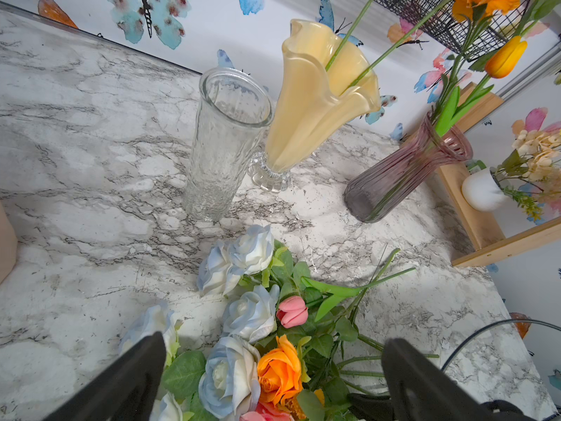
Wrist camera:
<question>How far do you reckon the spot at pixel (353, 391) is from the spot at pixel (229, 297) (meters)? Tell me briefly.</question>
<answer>About 0.218 m.</answer>
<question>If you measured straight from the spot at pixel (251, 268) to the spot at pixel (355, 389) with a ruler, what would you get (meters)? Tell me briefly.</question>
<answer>Close to 0.235 m.</answer>
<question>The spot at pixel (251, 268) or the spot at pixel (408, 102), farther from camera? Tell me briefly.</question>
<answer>The spot at pixel (408, 102), by depth.</answer>
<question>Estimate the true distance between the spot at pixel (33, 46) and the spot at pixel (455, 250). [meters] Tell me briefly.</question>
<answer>Close to 0.958 m.</answer>
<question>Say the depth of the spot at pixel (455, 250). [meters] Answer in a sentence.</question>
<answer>I'd estimate 0.625 m.</answer>
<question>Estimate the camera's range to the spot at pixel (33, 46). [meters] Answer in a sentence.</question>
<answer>The camera is 0.378 m from the spot at pixel (33, 46).</answer>
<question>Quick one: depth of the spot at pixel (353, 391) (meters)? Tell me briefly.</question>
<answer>About 0.339 m.</answer>
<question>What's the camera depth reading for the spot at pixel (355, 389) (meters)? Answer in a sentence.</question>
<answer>The depth is 0.339 m.</answer>
